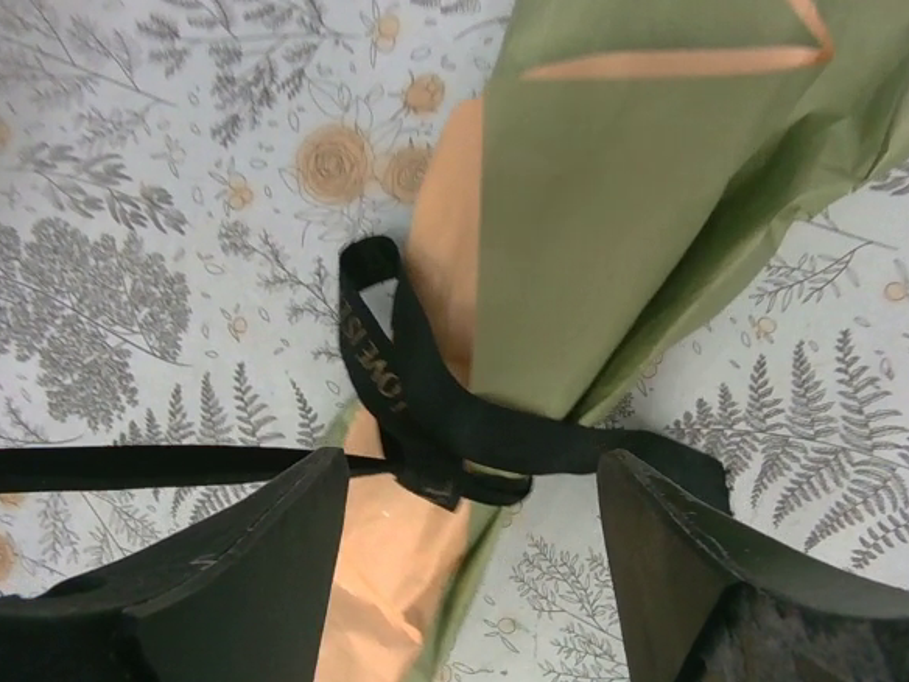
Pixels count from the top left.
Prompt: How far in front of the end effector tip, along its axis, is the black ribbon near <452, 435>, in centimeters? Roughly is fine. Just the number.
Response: 6

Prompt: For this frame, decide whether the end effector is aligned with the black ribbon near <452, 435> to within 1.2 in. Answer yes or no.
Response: No

